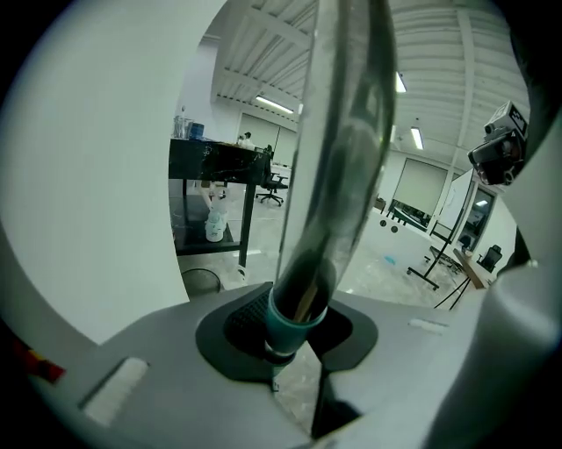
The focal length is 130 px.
Report the depth value at point 233,113. Roughly is fine.
3.8 m
quick check: point 283,210 or point 273,238 closer to cam?
Point 273,238
Is it point 226,110 or point 262,217 that's farther from the camera?
Point 226,110
Give the depth of point 394,162 relative to the camera. Roughly is fine.
3.8 m
0.3 m: is point 160,238 farther than that from the camera? Return a boolean.
False
